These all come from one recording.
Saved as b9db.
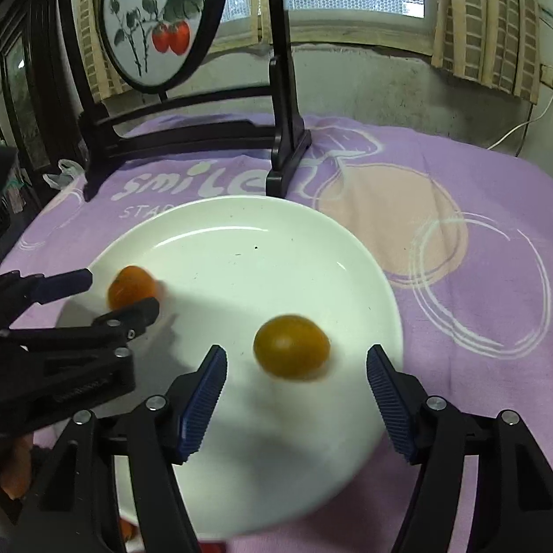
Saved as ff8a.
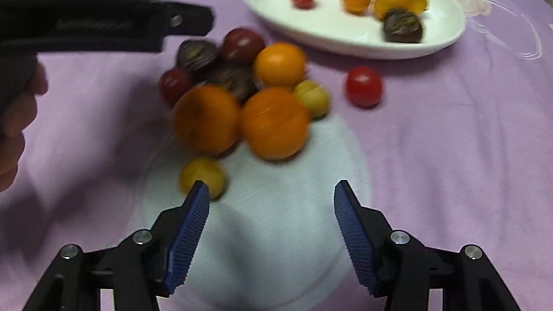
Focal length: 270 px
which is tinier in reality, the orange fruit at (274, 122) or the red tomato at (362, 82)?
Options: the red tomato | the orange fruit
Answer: the red tomato
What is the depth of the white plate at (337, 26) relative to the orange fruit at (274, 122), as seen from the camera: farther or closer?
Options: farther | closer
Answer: farther
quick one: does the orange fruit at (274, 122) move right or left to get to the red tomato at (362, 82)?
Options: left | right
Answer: right
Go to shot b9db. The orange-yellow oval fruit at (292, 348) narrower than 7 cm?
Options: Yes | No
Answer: Yes
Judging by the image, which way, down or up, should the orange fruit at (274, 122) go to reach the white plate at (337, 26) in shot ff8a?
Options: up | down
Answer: up
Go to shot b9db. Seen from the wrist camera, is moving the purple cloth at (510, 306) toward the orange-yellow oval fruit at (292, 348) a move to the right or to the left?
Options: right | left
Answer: left
